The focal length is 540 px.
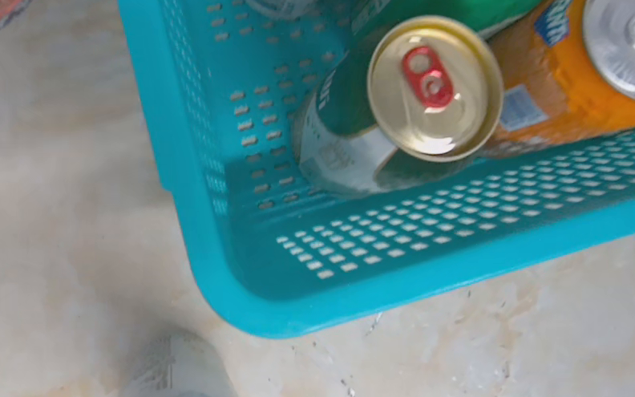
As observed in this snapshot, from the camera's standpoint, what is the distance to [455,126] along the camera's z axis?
22.5cm

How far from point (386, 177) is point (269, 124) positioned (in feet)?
0.324

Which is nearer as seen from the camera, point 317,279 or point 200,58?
point 317,279

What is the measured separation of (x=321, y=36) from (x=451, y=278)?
0.163 meters

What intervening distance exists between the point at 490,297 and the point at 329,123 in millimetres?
162

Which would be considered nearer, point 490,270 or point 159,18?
point 159,18

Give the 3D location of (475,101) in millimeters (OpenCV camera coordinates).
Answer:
(59, -37, 229)

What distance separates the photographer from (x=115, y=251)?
11.47 inches

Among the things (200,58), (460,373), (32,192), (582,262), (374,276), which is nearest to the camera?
(374,276)

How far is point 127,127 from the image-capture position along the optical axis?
0.296 m

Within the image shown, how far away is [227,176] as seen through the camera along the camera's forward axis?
307 mm

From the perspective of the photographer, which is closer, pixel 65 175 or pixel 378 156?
pixel 378 156

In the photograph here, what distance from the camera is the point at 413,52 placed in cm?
22.1

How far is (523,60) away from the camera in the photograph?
263 mm

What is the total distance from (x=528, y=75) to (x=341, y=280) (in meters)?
0.123

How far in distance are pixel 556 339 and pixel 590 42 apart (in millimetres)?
180

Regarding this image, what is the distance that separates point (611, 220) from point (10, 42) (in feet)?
1.005

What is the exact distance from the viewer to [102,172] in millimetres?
291

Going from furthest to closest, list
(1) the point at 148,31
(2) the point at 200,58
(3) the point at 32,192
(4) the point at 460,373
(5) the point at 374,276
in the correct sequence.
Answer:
(4) the point at 460,373
(2) the point at 200,58
(3) the point at 32,192
(5) the point at 374,276
(1) the point at 148,31

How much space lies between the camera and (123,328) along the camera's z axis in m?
0.291

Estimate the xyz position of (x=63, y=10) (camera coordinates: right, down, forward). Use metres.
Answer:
(-0.150, -0.104, 0.288)

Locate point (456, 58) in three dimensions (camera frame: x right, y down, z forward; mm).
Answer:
(53, -54, 229)

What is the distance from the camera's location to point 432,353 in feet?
1.114
